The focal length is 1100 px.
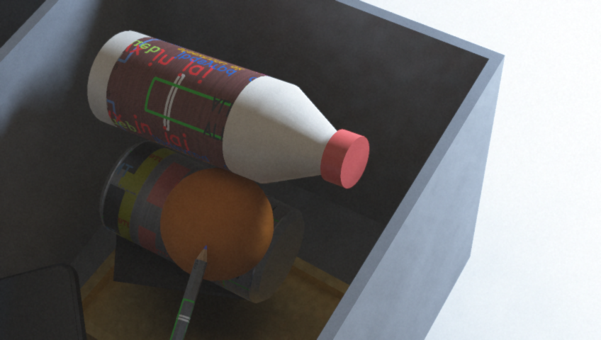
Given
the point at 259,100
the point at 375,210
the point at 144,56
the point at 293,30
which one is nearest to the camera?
the point at 259,100

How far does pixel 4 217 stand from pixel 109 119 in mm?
103

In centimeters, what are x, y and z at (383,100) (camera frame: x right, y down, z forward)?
(5.3, -4.5, 70.1)

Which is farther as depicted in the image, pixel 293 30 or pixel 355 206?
pixel 355 206

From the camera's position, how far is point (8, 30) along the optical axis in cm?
93.6

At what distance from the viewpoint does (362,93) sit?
707mm

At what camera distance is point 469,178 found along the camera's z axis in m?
0.674

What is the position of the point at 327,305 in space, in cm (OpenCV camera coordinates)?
(1.9, 9.6, 77.5)

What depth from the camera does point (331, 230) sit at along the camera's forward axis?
81.5 centimetres

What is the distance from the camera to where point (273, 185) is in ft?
2.758

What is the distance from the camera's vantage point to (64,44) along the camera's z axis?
68.4 centimetres

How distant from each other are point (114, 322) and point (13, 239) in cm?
9.9

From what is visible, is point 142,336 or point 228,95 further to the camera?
point 142,336

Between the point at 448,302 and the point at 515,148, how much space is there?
14.9cm

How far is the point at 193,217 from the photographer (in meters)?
0.617

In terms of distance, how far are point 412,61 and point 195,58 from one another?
0.425ft

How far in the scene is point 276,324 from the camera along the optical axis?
30.20 inches
